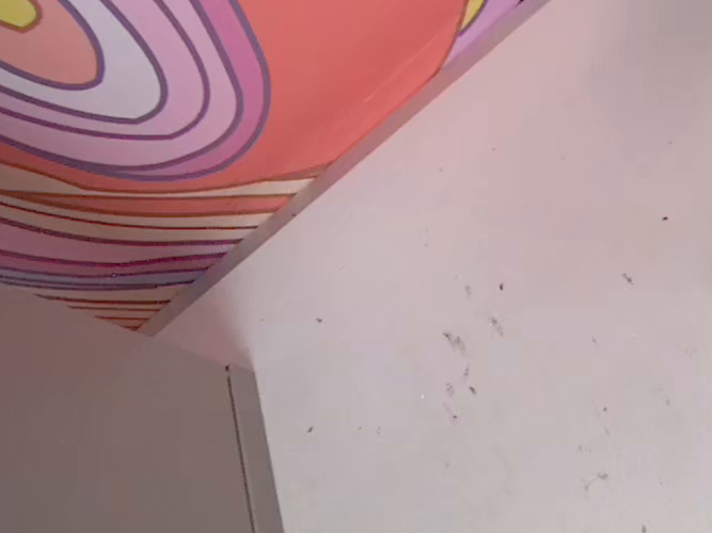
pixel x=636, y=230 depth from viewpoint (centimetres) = 34
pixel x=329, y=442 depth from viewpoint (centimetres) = 42
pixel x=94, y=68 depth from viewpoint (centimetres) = 47
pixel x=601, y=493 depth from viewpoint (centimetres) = 30
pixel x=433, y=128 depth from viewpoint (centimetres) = 46
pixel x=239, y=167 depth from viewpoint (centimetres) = 54
